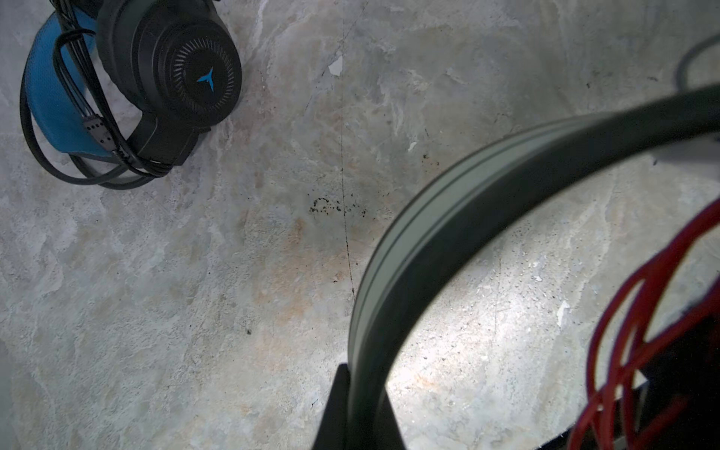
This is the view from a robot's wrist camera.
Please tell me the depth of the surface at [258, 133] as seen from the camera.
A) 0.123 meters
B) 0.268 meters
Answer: B
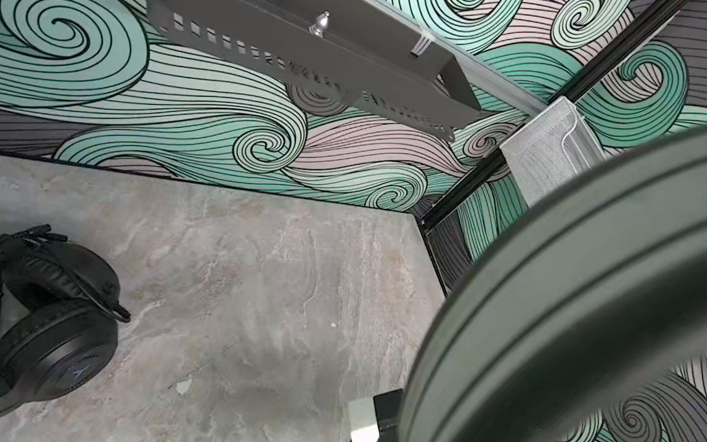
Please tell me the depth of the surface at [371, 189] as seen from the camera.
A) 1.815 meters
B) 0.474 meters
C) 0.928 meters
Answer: C
